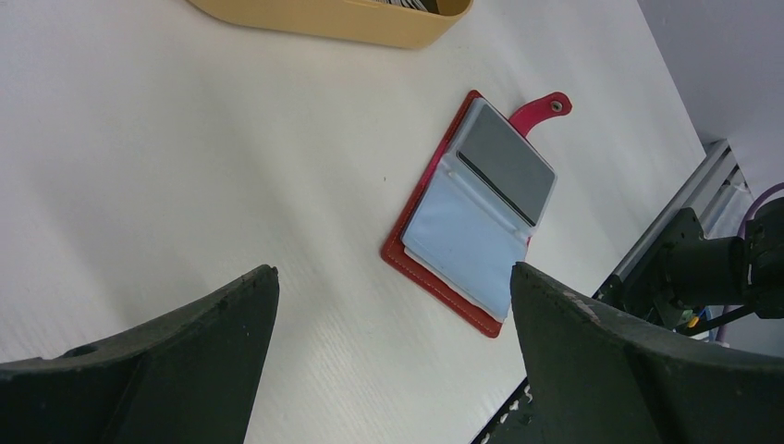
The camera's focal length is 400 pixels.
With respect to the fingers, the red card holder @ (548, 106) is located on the right.
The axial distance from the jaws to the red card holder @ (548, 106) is 18.9 cm.
